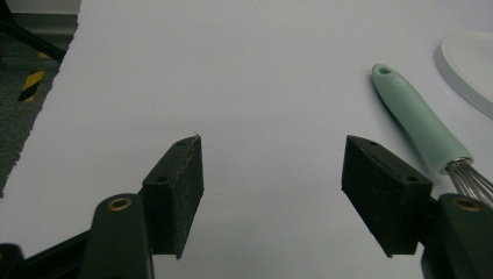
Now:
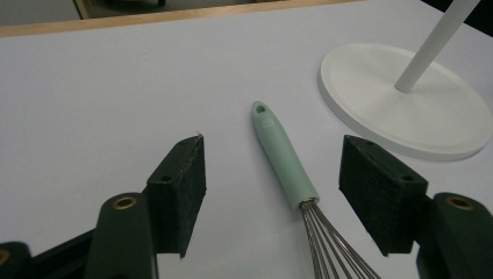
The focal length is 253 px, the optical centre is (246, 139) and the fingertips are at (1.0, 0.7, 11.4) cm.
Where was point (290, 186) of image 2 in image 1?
[432, 145]
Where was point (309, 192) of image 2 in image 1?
[460, 151]
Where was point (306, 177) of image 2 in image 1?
[451, 135]
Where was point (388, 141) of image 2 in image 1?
out of view
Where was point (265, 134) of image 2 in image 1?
[395, 91]
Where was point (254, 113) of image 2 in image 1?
[376, 74]
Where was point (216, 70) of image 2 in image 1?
[328, 33]
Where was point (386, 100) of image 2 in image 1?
out of view
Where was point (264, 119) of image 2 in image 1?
[394, 78]
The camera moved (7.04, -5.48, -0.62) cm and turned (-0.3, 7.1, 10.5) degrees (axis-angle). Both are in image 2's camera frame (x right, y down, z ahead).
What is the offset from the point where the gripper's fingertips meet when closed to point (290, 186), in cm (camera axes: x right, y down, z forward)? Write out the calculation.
In image 1: (432, 145)
Lens distortion: small
Corrected for the turn = (432, 145) rotated by (0.3, -7.1, -10.5) degrees = (386, 115)
Disparity in x = 386 - 290 = 96 px
Pixels from centre = 386 - 246 = 140 px
Depth = (focal length * move right - pixels from centre * move ahead) / disparity = (253 * 7.04 - 140 * (-0.62)) / 96 = (1781.12 - (-86.8)) / 96 = 1867.92 / 96 = 19.5 cm
Right of the camera = (x - centre x) * depth / focal length = (290 - 246) * 19.5 / 253 = 3.4 cm
Down from the camera = (y - centre y) * depth / focal length = (186 - 139) * 19.5 / 253 = 3.6 cm
Offset = (right, down, depth) - fingertips = (3.4, 3.6, 19.5) - (1.0, 0.7, 11.4) = (2.4, 2.9, 8.1) cm
Would the fingertips close on that exact spot? no
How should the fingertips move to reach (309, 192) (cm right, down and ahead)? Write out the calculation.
In image 1: (460, 151)
Lens distortion: small
Corrected for the turn = (460, 151) rotated by (0.3, -7.1, -10.5) degrees = (410, 116)
Disparity in x = 410 - 309 = 101 px
Pixels from centre = 410 - 246 = 164 px
Depth = (focal length * move right - pixels from centre * move ahead) / disparity = (253 * 7.04 - 164 * (-0.62)) / 101 = (1781.12 - (-101.68)) / 101 = 1882.8 / 101 = 18.6 cm
Right of the camera = (x - centre x) * depth / focal length = (309 - 246) * 18.6 / 253 = 4.6 cm
Down from the camera = (y - centre y) * depth / focal length = (192 - 139) * 18.6 / 253 = 3.9 cm
Offset = (right, down, depth) - fingertips = (4.6, 3.9, 18.6) - (1.0, 0.7, 11.4) = (3.6, 3.2, 7.2) cm
Would the fingertips close on that exact spot? no
